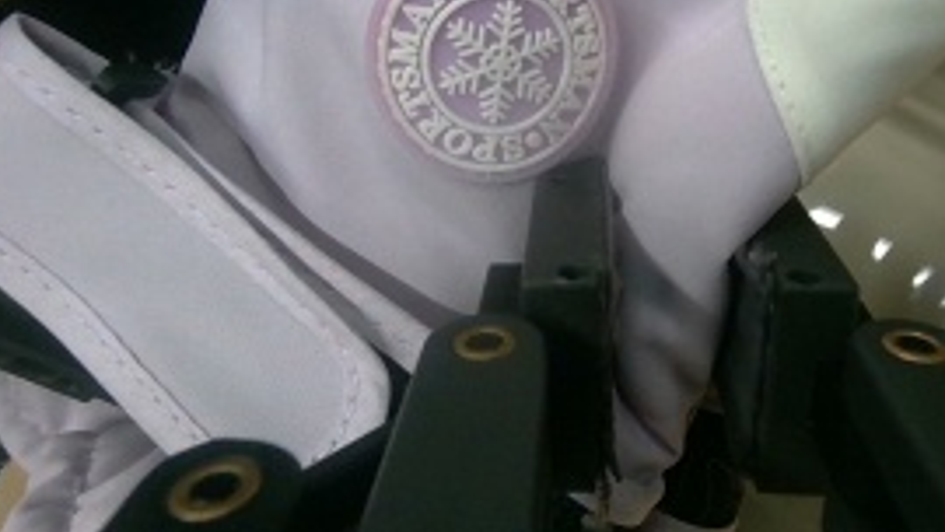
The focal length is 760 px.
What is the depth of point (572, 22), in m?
0.089
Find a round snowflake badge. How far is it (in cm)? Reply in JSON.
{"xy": [491, 57], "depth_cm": 8.9}
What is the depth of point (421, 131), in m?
0.091
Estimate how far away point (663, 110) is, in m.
0.092
